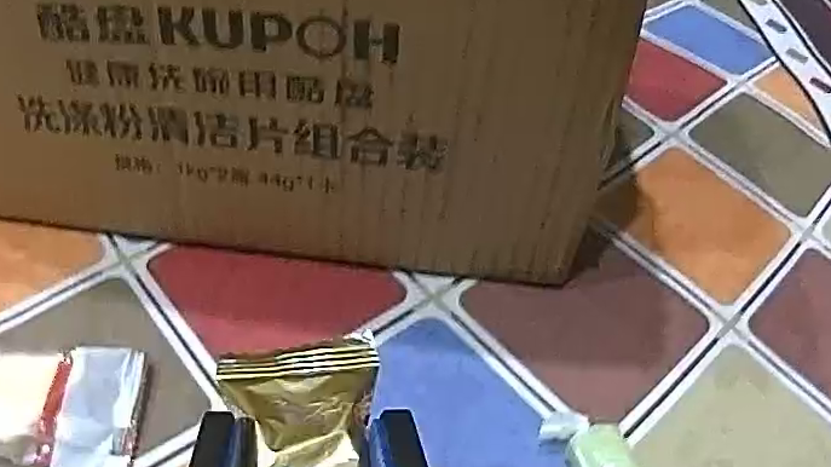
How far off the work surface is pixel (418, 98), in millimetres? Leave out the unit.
72

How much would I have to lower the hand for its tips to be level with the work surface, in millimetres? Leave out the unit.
67

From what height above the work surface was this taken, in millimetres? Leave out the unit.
183

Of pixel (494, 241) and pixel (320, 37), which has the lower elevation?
pixel (494, 241)

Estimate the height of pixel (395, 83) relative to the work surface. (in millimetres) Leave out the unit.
77

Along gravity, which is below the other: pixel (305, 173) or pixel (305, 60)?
pixel (305, 173)

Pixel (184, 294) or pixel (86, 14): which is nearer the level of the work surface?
pixel (184, 294)

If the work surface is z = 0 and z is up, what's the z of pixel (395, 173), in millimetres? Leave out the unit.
45

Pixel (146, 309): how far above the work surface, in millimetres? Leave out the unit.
0

